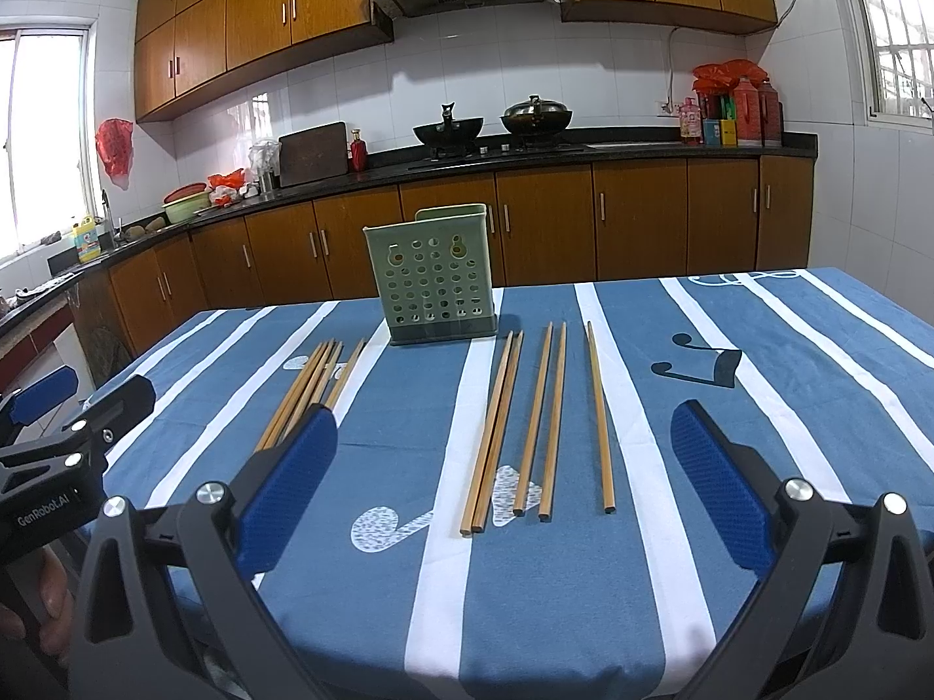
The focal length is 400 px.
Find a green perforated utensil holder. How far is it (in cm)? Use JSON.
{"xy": [429, 262], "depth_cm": 42.5}
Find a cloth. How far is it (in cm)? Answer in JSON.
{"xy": [585, 611], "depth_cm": 15.9}
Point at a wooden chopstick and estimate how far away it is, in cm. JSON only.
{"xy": [545, 354], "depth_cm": 40.4}
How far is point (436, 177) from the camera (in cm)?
148.4
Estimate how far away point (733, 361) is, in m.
0.355
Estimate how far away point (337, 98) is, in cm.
184.4
